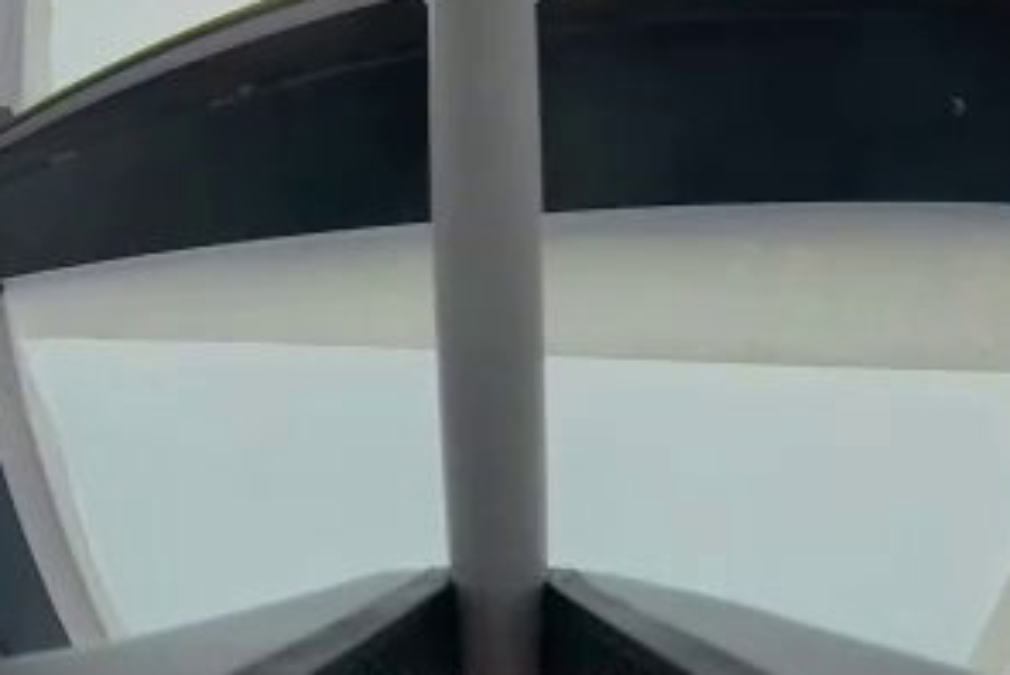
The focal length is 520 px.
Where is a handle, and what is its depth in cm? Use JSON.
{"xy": [481, 149], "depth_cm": 9.6}
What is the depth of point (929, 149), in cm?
14.8
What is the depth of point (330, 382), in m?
0.29
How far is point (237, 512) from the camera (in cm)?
33.6
